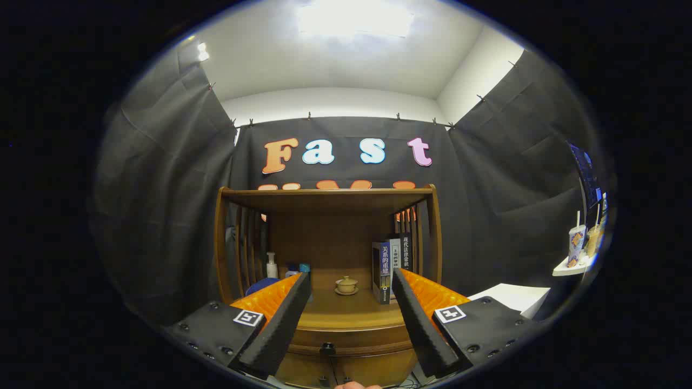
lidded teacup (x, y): (346, 284)
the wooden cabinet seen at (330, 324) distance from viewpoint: 368 millimeters
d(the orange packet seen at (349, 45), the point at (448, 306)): not visible
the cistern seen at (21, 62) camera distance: not in frame
